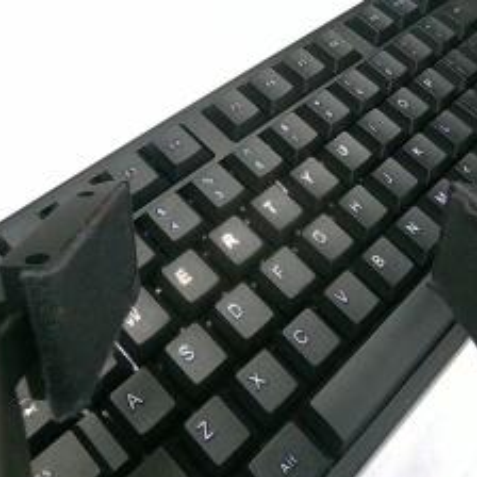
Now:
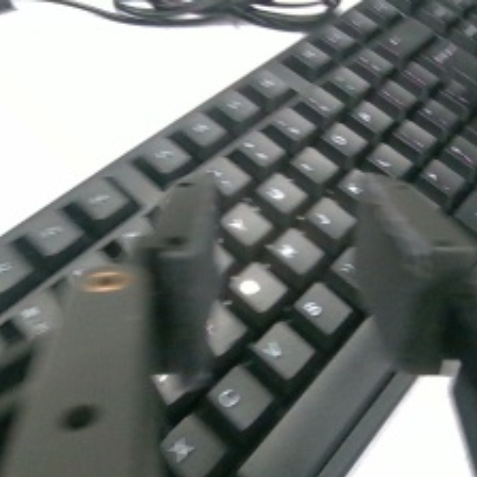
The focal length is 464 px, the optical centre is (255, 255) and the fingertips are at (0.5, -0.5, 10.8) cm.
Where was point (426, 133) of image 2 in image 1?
out of view
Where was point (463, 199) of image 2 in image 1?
out of view
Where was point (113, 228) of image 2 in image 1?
[191, 173]
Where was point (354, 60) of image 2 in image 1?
[417, 26]
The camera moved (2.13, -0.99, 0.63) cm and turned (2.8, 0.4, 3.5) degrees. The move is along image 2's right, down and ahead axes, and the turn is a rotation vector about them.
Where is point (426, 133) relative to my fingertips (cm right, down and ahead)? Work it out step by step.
Match in image 1: out of view, so can't triangulate
Depth by eye ≈ 18.8 cm
Right of the camera = (x - centre x) · depth / focal length = (426 - 255) · 18.8 / 464 = 6.9 cm
Down from the camera = (y - centre y) · depth / focal length = (133 - 255) · 18.8 / 464 = -4.9 cm
From the fingertips = (right, down, depth) - fingertips = (6.9, -4.9, 18.8) - (0.5, -0.5, 10.8) = (6.4, -4.4, 8.0) cm
Is that point where the fingertips would close? no
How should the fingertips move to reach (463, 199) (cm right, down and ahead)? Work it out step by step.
Match in image 1: out of view, so can't triangulate
Depth by eye ≈ 18.0 cm
Right of the camera = (x - centre x) · depth / focal length = (463 - 255) · 18.0 / 464 = 8.1 cm
Down from the camera = (y - centre y) · depth / focal length = (199 - 255) · 18.0 / 464 = -2.2 cm
From the fingertips = (right, down, depth) - fingertips = (8.1, -2.2, 18.0) - (0.5, -0.5, 10.8) = (7.6, -1.7, 7.2) cm
Is that point where the fingertips would close? no
